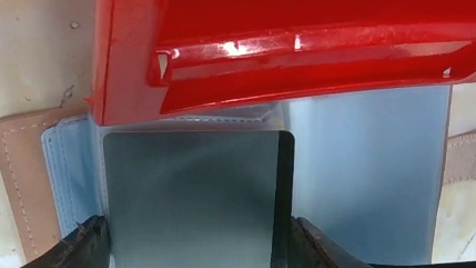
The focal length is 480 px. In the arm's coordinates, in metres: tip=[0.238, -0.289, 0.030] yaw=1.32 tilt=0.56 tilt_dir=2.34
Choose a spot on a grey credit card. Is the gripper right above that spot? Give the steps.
Grey credit card: at (199, 184)
Spot straight below the gripper: (198, 230)
Offset right in the image: about -0.002 m
Offset up in the image: about 0.018 m
Image right, in the arm's axes = (cos(yaw), sin(yaw)) = (cos(1.32), sin(1.32)) = (0.248, 0.969)
Image up, in the arm's axes = (-sin(yaw), cos(yaw)) = (-0.969, 0.248)
Move = offset right * image right + offset up * image up = -0.002 * (0.248, 0.969) + 0.018 * (-0.969, 0.248) = (-0.018, 0.003) m
New position = tip + move = (0.238, -0.289) + (-0.018, 0.003) = (0.220, -0.286) m
Distance to move = sqrt((-0.018)^2 + 0.003^2) = 0.018 m
Lined up (within 0.02 m)? 0.018 < 0.02, so yes
